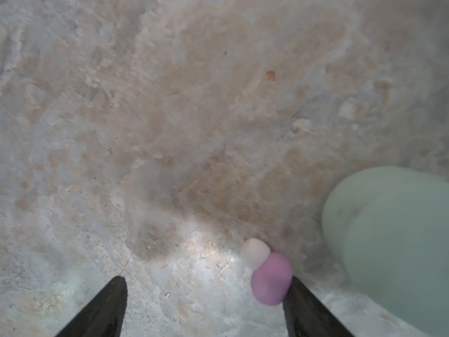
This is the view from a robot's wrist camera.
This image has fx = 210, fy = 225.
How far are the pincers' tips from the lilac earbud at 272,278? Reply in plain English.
Approximately 1.2 inches.
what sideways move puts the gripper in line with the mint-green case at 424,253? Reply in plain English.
2.6 inches to the right to line up with the mint-green case at 424,253.
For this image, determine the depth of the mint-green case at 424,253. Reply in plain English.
Somewhere near 2.5 inches.
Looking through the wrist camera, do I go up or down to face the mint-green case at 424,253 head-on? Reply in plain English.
I'd say up.
